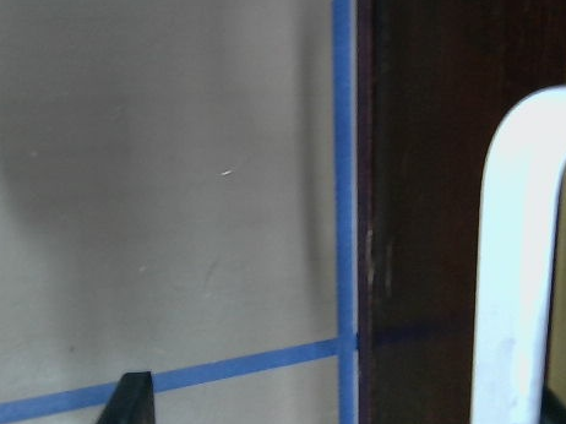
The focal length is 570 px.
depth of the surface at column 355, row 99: 0.265 m
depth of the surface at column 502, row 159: 0.141 m
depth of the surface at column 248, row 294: 0.277 m
